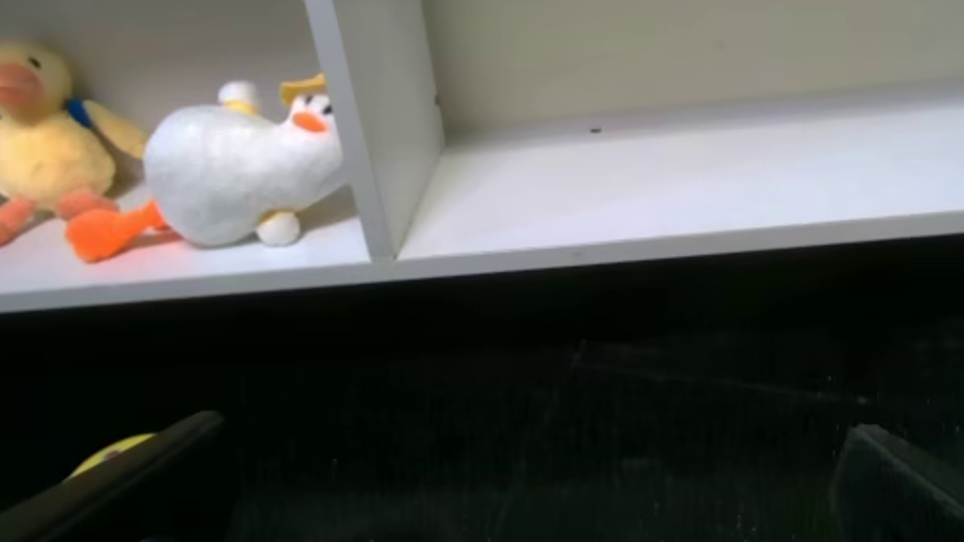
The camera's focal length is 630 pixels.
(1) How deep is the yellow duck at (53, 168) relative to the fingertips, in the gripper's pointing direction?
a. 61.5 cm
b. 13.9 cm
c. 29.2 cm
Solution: c. 29.2 cm
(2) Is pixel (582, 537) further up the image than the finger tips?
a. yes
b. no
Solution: b. no
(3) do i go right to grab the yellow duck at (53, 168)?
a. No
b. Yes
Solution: a. No
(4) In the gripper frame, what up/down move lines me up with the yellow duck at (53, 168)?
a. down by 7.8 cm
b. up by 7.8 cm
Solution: a. down by 7.8 cm
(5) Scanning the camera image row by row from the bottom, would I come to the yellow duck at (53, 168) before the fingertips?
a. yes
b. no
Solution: b. no
